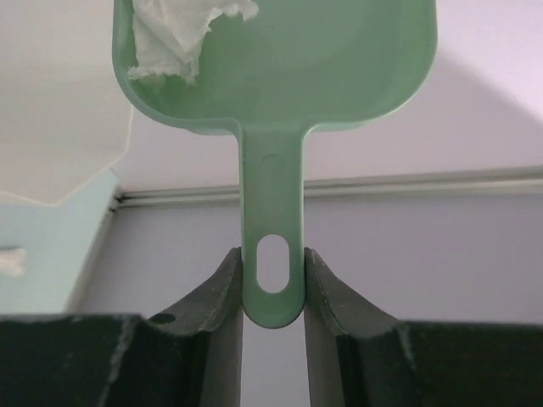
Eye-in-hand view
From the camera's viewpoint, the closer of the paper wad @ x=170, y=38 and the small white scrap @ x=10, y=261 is the paper wad.
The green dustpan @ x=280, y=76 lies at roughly 152 mm from the camera.
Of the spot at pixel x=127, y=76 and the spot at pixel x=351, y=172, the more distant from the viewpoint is the spot at pixel x=351, y=172.
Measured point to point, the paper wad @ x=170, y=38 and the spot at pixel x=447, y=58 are 376 mm apart.
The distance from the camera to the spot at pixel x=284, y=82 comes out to 152 mm.
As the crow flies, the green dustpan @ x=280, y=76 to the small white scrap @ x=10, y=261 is 504 mm.
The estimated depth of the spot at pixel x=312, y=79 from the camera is 152 mm.
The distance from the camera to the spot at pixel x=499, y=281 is 482 mm.
